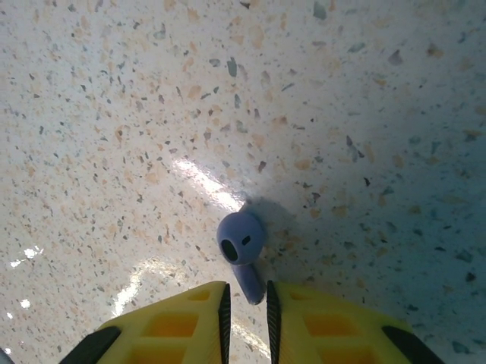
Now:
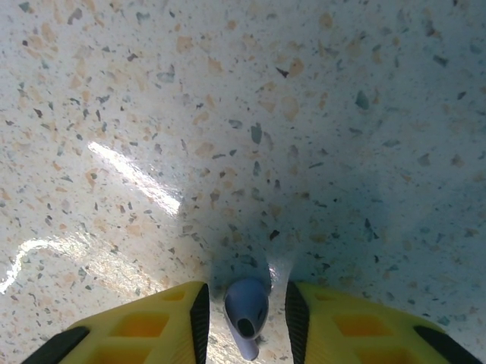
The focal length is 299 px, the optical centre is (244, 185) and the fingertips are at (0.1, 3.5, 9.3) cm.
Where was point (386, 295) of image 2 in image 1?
[386, 226]
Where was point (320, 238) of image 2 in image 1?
[305, 164]
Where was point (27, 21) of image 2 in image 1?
[73, 18]
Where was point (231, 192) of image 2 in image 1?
[220, 128]
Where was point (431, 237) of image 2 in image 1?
[424, 148]
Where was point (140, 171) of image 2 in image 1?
[150, 122]
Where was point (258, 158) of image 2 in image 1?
[237, 91]
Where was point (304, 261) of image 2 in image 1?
[293, 192]
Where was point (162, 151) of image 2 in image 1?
[164, 100]
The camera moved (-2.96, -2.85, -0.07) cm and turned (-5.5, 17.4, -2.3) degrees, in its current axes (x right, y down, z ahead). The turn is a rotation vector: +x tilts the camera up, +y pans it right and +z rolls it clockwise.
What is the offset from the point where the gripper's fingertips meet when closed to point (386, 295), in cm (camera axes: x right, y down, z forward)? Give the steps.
In image 1: (386, 226)
Lens distortion: small
Corrected for the turn = (386, 226) rotated by (5.5, -17.4, 2.3) degrees = (284, 198)
Shift in x = 284 - 386 = -102 px
Pixels from centre = 284 - 244 = 40 px
Depth = (focal length * move right - pixels from centre * move ahead) / shift = (299 * (-2.96) - 40 * (-0.07)) / (-102) = (-885.04 - (-2.8)) / (-102) = -882.24 / (-102) = 8.6 cm
Right of the camera = (x - centre x) * depth / focal length = (386 - 244) * 8.6 / 299 = 4.1 cm
Down from the camera = (y - centre y) * depth / focal length = (295 - 185) * 8.6 / 299 = 3.2 cm
From the fingertips = (right, down, depth) - fingertips = (4.1, 3.2, 8.6) - (0.1, 3.5, 9.3) = (4.0, -0.3, -0.7) cm
Between the fingers? maybe
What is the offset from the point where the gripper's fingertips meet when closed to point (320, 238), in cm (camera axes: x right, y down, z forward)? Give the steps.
In image 1: (305, 164)
Lens distortion: small
Corrected for the turn = (305, 164) rotated by (5.5, -17.4, 2.3) degrees = (215, 136)
Shift in x = 215 - 320 = -105 px
Pixels from centre = 215 - 244 = -29 px
Depth = (focal length * move right - pixels from centre * move ahead) / shift = (299 * (-2.96) - (-29) * (-0.07)) / (-105) = (-885.04 - 2.03) / (-105) = -887.07 / (-105) = 8.4 cm
Right of the camera = (x - centre x) * depth / focal length = (320 - 244) * 8.4 / 299 = 2.1 cm
Down from the camera = (y - centre y) * depth / focal length = (238 - 185) * 8.4 / 299 = 1.5 cm
From the fingertips = (right, down, depth) - fingertips = (2.1, 1.5, 8.4) - (0.1, 3.5, 9.3) = (2.0, -2.0, -0.9) cm
Between the fingers? no
